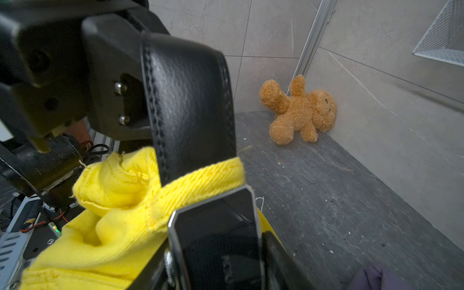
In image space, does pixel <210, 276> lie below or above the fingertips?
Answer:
below
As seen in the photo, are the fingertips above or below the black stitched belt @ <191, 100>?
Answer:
below
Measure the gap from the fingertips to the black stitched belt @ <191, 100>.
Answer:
75 mm
